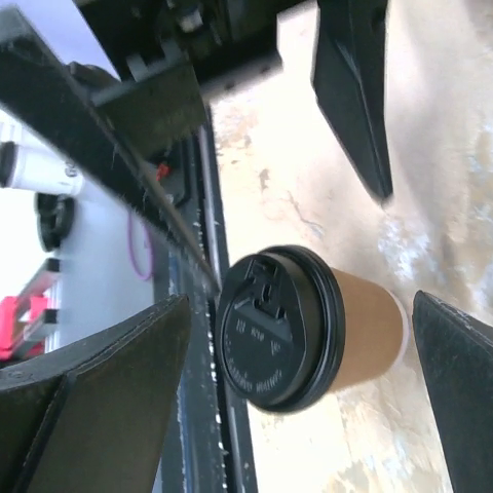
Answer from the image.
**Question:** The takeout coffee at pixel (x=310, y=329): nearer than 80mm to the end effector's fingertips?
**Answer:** Yes

